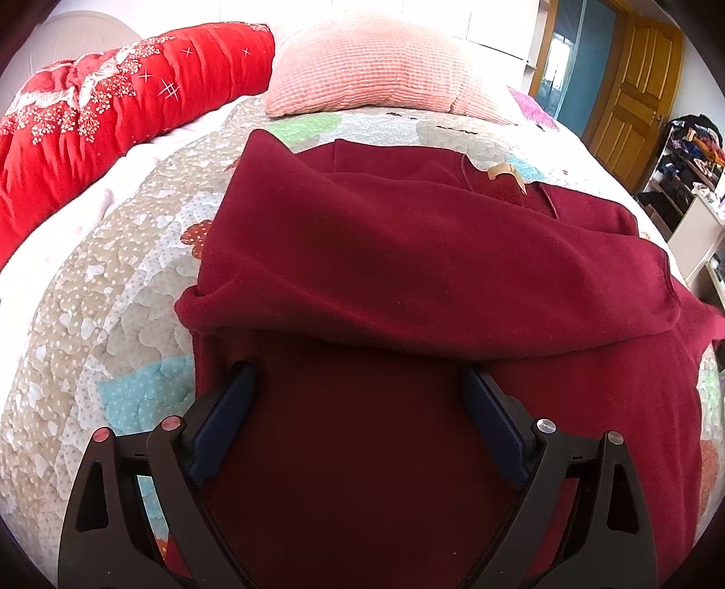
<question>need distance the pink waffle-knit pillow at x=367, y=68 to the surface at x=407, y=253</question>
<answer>Around 0.298 meters</answer>
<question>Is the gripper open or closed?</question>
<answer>Open</answer>
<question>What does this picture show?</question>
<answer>A two-jawed gripper is over a partly folded dark red garment lying on a patterned quilt, with a bright red padded item and a pink pillow behind it.</answer>
